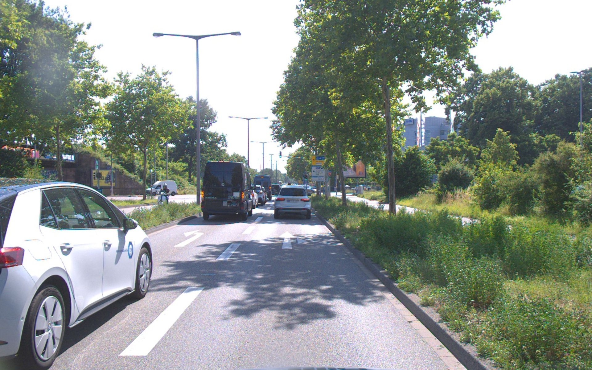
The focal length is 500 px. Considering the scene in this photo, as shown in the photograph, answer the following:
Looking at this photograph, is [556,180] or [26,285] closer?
[26,285]

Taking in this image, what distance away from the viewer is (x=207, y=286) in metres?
7.70

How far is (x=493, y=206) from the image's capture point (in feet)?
87.3

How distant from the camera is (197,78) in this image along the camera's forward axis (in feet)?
98.0

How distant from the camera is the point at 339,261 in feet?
34.9

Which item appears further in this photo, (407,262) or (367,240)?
(367,240)

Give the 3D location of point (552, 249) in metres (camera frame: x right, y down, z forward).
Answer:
(4.15, 1.06, 8.19)

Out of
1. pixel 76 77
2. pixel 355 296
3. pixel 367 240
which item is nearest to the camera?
pixel 355 296

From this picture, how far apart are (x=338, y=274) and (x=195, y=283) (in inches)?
101

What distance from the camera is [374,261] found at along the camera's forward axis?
31.6 ft

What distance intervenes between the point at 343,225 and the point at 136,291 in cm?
1167

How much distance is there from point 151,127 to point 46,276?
43.5m

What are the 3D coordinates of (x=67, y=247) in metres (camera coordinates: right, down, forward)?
(-2.10, 0.57, 4.48)

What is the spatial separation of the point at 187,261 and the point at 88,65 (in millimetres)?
24656

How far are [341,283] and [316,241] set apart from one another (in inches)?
245

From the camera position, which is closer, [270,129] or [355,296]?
[355,296]

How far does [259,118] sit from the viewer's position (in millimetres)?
67302

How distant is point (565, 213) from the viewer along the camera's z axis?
19.2m

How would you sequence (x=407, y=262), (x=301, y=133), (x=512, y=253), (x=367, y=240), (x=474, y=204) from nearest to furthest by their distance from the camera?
(x=407, y=262) < (x=512, y=253) < (x=367, y=240) < (x=474, y=204) < (x=301, y=133)

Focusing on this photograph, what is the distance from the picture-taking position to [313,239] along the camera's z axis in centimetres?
1521

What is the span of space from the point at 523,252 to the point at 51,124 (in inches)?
1028

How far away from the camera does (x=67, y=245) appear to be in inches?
177

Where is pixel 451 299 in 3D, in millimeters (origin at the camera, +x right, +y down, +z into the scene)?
(1684, 1252, 5550)
